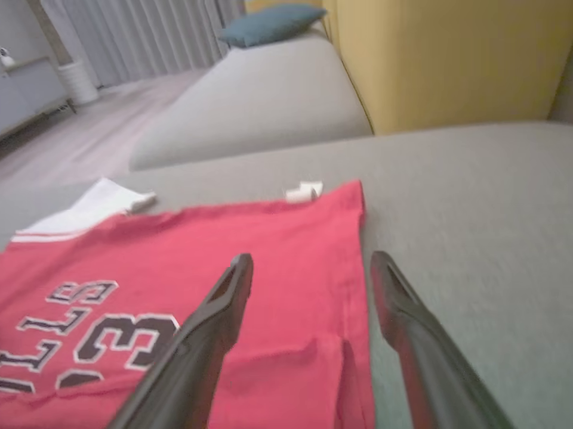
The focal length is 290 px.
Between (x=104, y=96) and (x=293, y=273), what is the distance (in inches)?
151.57

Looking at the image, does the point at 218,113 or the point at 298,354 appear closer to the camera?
the point at 298,354

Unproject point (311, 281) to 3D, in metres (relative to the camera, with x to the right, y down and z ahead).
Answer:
(0.020, 0.052, 0.224)

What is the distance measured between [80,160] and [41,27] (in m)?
1.987

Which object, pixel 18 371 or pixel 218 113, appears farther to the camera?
pixel 218 113

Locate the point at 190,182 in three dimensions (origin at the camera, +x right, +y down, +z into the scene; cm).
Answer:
(-12.9, -4.2, 40.8)

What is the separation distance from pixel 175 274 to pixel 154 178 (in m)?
0.239

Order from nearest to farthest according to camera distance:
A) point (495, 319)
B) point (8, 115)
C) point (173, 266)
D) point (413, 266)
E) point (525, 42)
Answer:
point (495, 319) < point (413, 266) < point (173, 266) < point (525, 42) < point (8, 115)

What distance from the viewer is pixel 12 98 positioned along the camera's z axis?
89.33 inches

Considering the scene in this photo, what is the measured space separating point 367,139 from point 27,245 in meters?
0.446

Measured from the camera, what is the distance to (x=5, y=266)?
0.328 m

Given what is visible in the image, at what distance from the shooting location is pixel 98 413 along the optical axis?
0.180m

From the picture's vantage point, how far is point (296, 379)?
16.7cm

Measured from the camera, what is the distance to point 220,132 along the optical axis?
2.154 feet

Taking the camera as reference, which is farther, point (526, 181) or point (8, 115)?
point (8, 115)

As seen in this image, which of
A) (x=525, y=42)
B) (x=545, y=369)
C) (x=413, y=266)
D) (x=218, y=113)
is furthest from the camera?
(x=218, y=113)

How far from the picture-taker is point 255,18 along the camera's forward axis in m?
1.611

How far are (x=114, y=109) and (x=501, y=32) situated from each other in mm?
2925

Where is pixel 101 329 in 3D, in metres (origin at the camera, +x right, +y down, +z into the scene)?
(-0.149, 0.093, 0.236)

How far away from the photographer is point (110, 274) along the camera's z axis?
28.1 centimetres

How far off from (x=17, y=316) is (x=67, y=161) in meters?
1.933

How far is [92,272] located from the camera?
29.0cm

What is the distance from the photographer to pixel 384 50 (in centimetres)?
51.8
